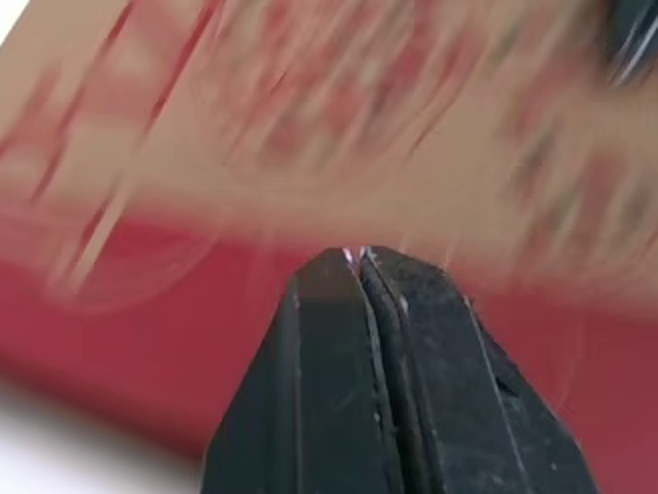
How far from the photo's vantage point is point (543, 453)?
65mm

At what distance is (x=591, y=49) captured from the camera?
0.501 feet

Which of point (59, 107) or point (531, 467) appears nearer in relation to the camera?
point (531, 467)

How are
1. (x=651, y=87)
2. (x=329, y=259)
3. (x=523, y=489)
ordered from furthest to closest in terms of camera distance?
(x=651, y=87), (x=329, y=259), (x=523, y=489)

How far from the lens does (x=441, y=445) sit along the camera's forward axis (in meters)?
0.062

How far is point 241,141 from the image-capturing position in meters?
0.174

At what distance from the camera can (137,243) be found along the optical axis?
0.557 feet

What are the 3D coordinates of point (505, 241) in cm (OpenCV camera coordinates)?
(3.1, -0.1, 14.1)

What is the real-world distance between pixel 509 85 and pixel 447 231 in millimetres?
34

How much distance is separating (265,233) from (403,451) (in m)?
0.099

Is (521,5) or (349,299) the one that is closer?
(349,299)

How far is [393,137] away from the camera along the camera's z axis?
0.160m

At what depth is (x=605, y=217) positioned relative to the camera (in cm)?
13.8

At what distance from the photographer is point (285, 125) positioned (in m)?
0.171

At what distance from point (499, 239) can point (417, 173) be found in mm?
22

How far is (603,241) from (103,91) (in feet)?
0.402

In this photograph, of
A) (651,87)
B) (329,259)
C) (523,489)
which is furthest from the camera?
(651,87)

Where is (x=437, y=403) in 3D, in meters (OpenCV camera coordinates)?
(0.009, 0.013, 0.065)

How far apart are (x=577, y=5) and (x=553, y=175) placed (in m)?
0.039

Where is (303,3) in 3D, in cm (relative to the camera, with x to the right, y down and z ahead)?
(-0.6, -5.9, 18.5)

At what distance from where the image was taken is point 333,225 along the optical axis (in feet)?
0.505

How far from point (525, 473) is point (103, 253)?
12.7cm

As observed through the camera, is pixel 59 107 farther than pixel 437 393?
Yes
